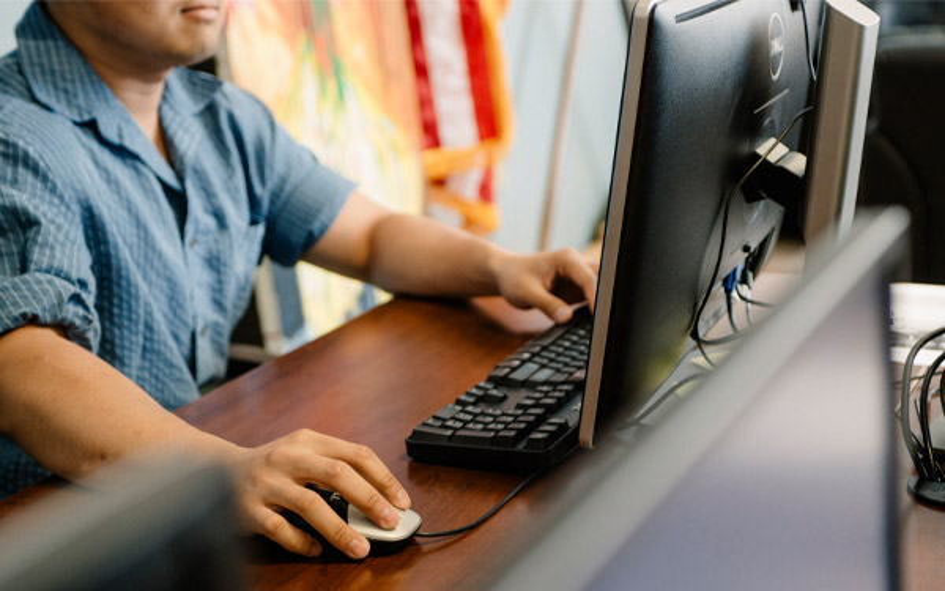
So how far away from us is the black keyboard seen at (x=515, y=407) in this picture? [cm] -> ~143 centimeters.
